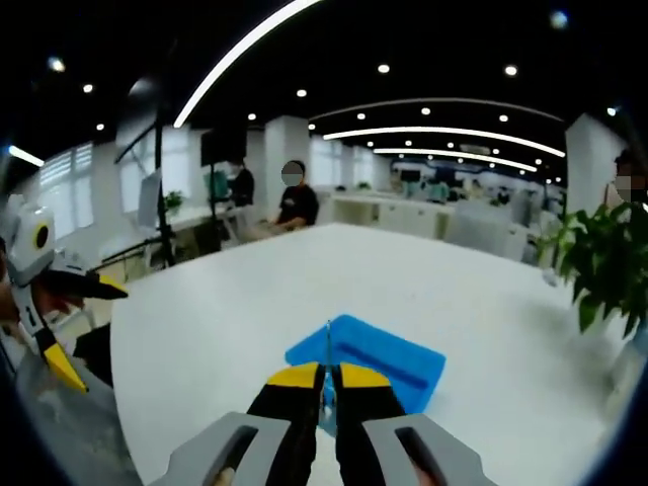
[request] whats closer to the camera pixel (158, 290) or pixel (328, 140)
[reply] Pixel (158, 290).
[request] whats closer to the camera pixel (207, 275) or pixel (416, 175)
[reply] Pixel (207, 275).
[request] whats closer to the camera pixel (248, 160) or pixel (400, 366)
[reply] Pixel (400, 366).
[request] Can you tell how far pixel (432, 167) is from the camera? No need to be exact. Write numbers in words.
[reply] Four hundred forty-seven centimetres.
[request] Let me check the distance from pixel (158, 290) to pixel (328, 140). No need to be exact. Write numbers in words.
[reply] Five hundred forty-three centimetres.
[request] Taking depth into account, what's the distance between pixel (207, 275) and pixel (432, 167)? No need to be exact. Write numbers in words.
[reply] Five hundred thirty-eight centimetres.
